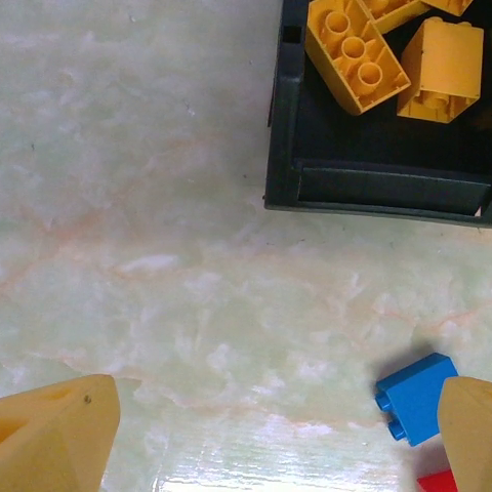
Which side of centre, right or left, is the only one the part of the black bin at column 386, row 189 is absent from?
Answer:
left
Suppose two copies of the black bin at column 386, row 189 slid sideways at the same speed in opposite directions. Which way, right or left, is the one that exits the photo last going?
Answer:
left
